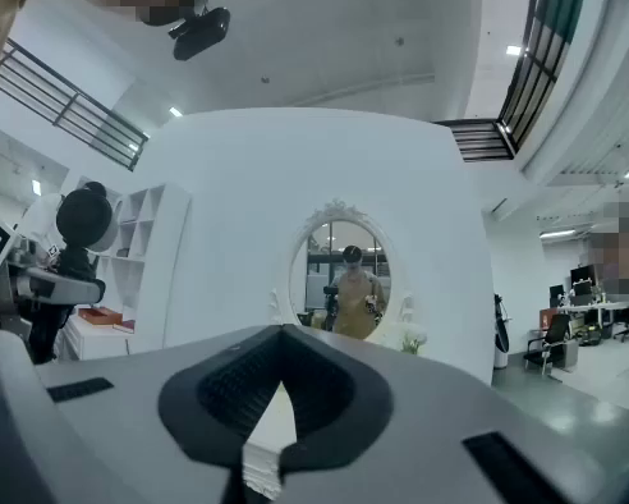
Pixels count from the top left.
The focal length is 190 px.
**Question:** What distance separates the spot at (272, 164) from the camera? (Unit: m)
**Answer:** 1.163 meters

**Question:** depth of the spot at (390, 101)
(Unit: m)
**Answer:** 3.738 meters

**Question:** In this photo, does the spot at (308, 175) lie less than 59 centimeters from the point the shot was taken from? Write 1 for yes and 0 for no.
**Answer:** 0

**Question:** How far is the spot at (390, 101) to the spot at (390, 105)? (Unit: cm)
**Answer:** 13.3 centimeters

